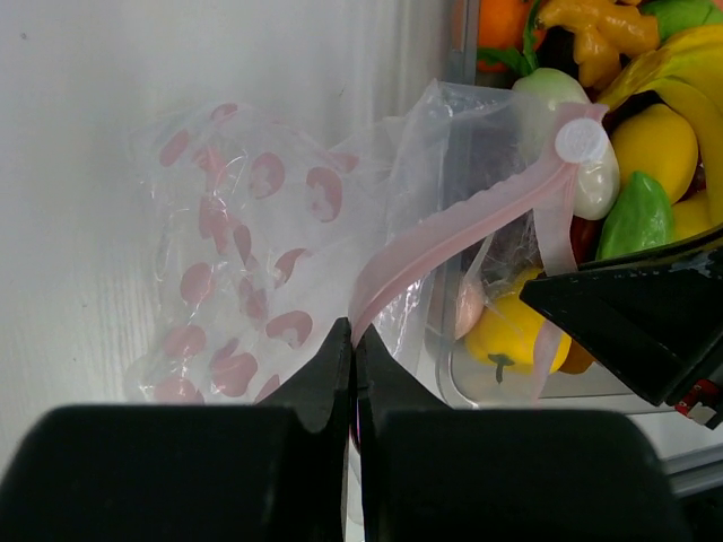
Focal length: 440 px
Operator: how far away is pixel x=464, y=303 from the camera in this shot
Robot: Approximately 0.357 m.
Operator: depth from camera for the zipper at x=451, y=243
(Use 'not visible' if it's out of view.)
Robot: I'd say 0.138 m.
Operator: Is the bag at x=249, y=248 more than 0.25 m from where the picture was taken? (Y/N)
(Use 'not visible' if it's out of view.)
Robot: Y
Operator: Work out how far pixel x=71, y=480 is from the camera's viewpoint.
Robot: Estimated at 0.030 m.
